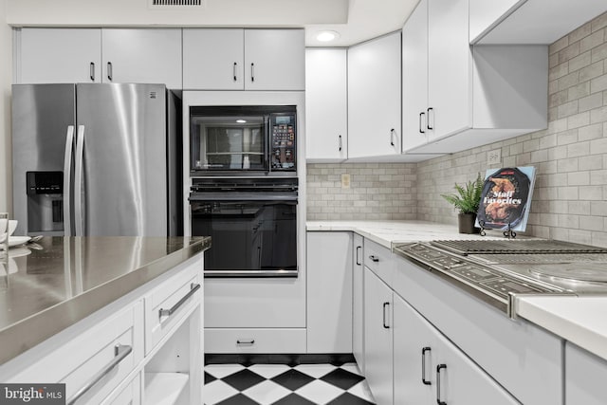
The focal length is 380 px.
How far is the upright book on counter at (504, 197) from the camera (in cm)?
172.7
